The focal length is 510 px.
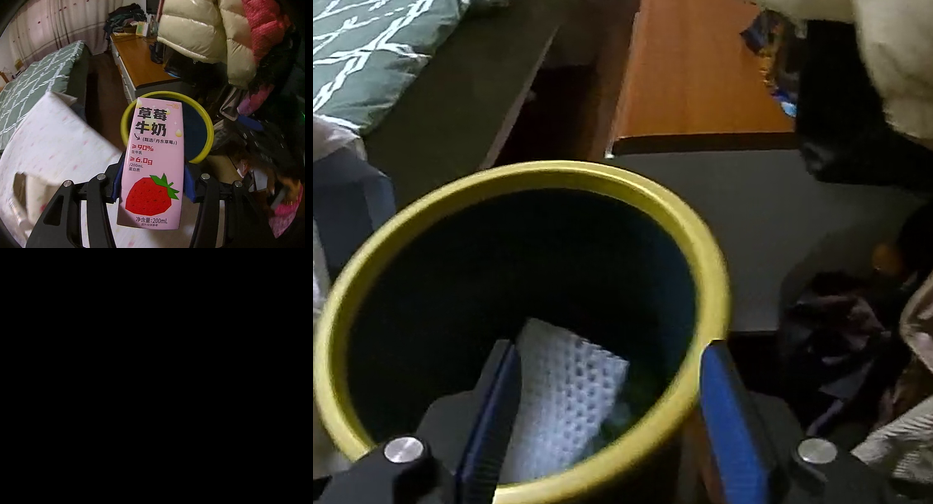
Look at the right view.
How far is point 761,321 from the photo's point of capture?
759 mm

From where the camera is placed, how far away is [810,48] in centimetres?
30.0

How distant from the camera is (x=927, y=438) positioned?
29.9cm

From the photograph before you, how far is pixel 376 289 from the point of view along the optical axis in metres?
0.301

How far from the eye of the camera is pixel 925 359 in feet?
0.819

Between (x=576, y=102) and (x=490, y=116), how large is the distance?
72.3 cm

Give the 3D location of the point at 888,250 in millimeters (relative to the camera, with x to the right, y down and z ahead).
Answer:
(243, 1, 420)

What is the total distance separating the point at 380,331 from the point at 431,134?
76.5cm

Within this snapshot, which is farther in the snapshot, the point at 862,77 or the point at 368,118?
the point at 368,118

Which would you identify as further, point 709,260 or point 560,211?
point 560,211

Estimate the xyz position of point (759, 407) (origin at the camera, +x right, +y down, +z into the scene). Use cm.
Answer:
(2.6, 3.0, 9.1)

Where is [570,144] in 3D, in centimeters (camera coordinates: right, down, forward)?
(-17.6, -36.3, 168.8)

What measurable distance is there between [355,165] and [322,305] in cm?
24.6

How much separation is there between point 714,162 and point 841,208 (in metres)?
0.175

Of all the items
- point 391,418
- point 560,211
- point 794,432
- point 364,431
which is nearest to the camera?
point 794,432

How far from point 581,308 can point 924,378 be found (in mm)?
376

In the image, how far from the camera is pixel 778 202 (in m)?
0.601

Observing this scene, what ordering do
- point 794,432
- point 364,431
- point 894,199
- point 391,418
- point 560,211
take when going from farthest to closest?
point 894,199 > point 560,211 > point 391,418 > point 364,431 > point 794,432

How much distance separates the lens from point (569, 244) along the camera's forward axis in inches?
14.06

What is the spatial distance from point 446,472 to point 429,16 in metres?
1.157

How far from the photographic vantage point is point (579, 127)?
1765 mm

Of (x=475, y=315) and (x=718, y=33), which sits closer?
(x=475, y=315)

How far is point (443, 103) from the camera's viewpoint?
1005mm
